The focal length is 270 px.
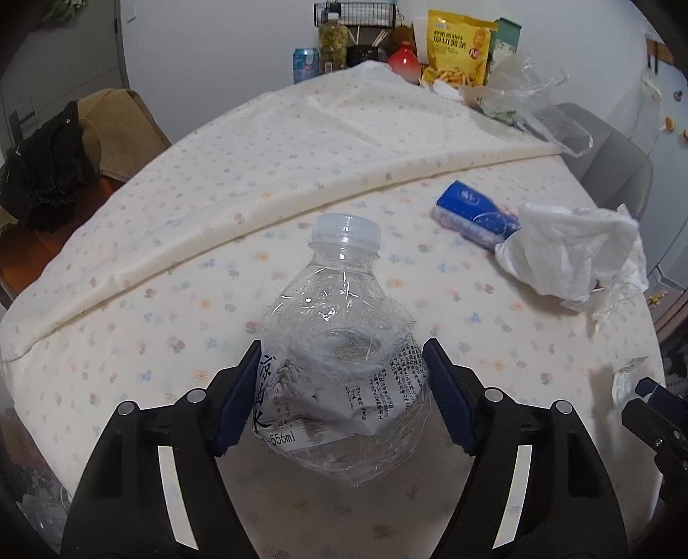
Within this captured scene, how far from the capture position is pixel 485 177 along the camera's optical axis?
0.27m

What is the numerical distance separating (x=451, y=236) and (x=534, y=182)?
0.22m

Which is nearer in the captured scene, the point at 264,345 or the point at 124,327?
the point at 264,345

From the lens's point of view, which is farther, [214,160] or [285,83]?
[285,83]

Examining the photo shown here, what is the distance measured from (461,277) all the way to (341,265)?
0.10m

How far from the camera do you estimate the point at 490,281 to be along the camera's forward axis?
0.546 feet

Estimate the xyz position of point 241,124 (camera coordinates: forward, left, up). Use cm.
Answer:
(34.6, 16.1, 23.7)

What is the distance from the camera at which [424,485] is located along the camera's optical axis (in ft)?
0.29

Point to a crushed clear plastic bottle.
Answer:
[340,327]

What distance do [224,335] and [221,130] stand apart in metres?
0.35

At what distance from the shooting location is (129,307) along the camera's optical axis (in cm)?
14.0

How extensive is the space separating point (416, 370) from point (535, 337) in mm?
105

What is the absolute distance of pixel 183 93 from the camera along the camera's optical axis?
3.027 feet

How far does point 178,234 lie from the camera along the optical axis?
0.16 metres

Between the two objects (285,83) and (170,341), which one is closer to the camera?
(170,341)

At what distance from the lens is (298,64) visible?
488 millimetres

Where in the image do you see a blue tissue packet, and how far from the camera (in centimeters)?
(473, 213), 18.2 centimeters

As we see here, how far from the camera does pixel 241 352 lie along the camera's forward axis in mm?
130

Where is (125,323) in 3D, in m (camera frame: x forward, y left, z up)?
(0.133, 0.149, -0.033)
